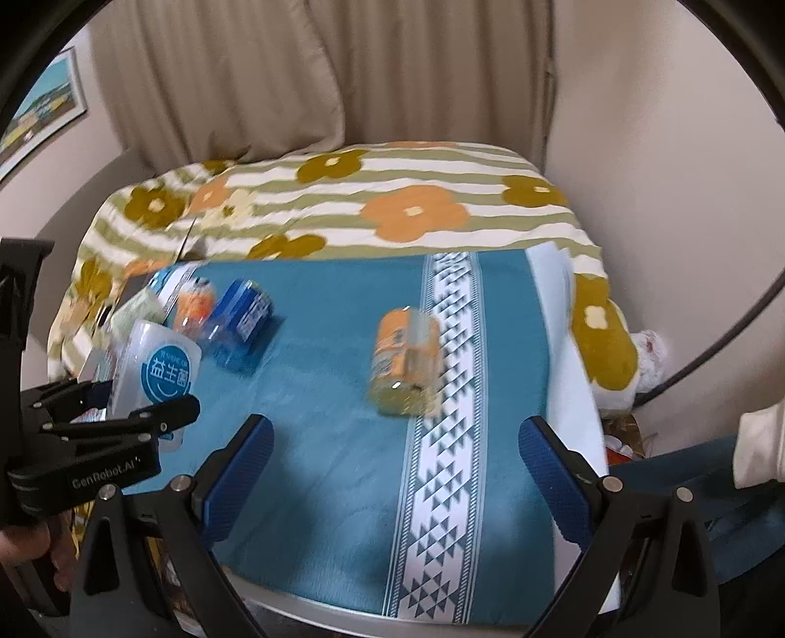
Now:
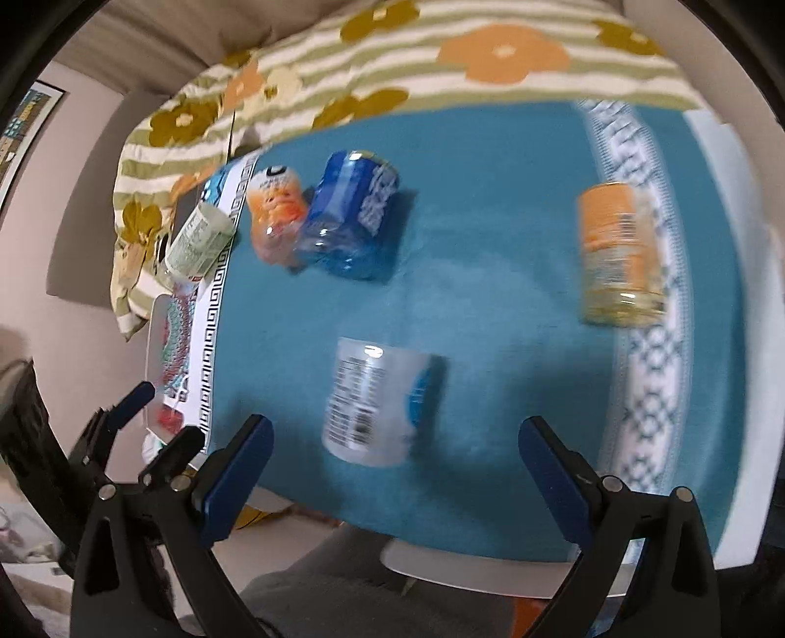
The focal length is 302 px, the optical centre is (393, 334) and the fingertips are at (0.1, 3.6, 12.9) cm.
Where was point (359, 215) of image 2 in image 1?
[238, 325]
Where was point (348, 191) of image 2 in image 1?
[235, 307]
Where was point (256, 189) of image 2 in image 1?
[186, 291]
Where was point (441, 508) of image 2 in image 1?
[261, 548]
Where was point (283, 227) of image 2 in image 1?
[194, 323]
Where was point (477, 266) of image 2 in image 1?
[311, 371]
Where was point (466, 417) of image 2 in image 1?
[279, 477]
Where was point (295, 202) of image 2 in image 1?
[207, 308]
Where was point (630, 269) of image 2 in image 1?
[393, 363]
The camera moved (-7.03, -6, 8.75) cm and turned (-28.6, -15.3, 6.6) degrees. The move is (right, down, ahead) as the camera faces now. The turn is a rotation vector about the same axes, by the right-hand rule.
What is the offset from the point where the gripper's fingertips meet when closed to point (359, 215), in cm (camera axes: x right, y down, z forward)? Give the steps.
Same point in image 1: (238, 325)
Lens distortion: too large to triangulate
Depth by eye ≈ 19.4 cm
Right of the camera ≈ -2.3 cm
Down from the camera ≈ -8.1 cm
From the fingertips = (right, down, depth) - fingertips = (-2.3, -8.1, 19.4) - (0.1, 3.6, 12.9) = (-2.4, -11.7, 6.5) cm
Between the fingers? no
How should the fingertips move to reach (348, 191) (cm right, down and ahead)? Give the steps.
Same point in image 1: (235, 307)
Lens distortion: too large to triangulate
Depth by eye ≈ 19.1 cm
Right of the camera ≈ -3.2 cm
Down from the camera ≈ -9.9 cm
From the fingertips = (right, down, depth) - fingertips = (-3.2, -9.9, 19.1) - (0.1, 3.6, 12.9) = (-3.3, -13.5, 6.2) cm
Between the fingers? no
